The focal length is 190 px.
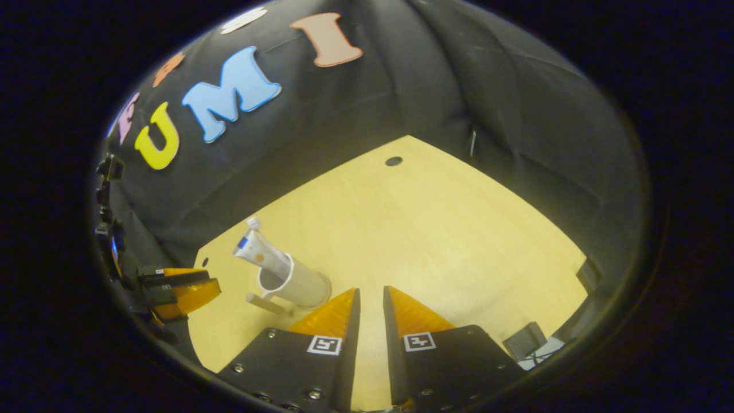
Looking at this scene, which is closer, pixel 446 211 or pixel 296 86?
pixel 446 211

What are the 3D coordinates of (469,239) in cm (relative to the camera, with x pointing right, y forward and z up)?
(17.3, 27.8, -5.5)

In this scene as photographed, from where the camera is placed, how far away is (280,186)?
647mm

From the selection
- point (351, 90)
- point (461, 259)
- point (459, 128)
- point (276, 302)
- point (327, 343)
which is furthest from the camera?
point (459, 128)

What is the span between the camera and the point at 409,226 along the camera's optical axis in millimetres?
351

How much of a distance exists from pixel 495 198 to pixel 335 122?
537 mm

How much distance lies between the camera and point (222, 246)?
0.575 metres

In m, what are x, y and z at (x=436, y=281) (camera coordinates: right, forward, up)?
(0.105, 0.251, -0.122)

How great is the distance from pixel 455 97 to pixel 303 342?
2.589 feet

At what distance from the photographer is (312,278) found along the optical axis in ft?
0.881

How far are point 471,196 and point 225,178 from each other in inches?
31.17

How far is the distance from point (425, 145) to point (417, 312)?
1.927ft

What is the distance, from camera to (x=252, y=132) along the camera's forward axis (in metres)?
0.471

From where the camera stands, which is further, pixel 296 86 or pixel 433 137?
pixel 433 137

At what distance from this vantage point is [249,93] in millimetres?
370

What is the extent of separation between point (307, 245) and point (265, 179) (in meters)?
0.381

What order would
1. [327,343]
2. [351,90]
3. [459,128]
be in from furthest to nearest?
[459,128]
[351,90]
[327,343]

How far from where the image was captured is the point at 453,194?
0.366 m

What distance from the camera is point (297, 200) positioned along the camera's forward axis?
0.600m

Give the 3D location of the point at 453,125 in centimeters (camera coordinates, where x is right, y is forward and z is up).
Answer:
(33.7, 59.4, 38.0)

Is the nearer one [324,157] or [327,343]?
[327,343]

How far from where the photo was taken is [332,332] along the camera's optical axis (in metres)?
0.077

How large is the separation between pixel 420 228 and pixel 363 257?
12.5 cm
